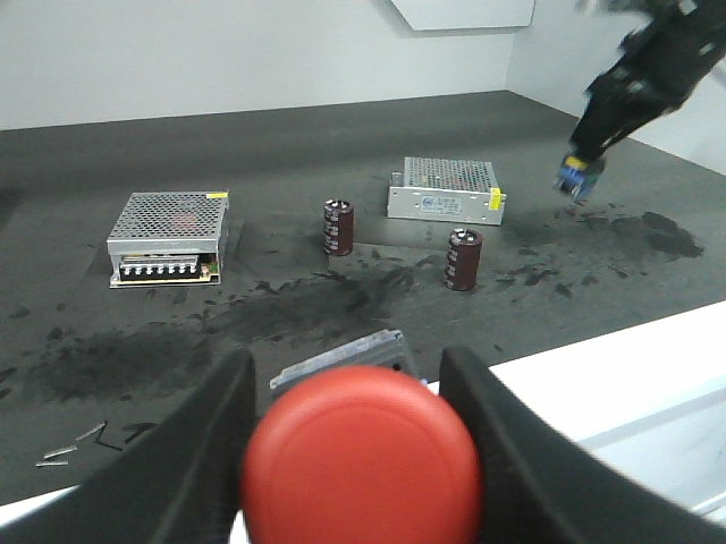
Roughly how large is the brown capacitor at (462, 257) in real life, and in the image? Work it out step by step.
Real span ≈ 5.5 cm
Edge pixels: (458, 289), (467, 229)
Span in the image = sqrt((467 - 458)^2 + (289 - 229)^2) = 61 px
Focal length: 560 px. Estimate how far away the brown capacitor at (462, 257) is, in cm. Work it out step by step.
Depth = focal length * real span / span in the image = 560 * 5.5 / 61 = 50.5 cm
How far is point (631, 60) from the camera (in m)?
0.457
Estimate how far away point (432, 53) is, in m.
1.084
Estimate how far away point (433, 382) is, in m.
0.410
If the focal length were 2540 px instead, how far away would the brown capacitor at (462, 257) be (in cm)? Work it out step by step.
Depth = focal length * real span / span in the image = 2540 * 5.5 / 61 = 229.0 cm
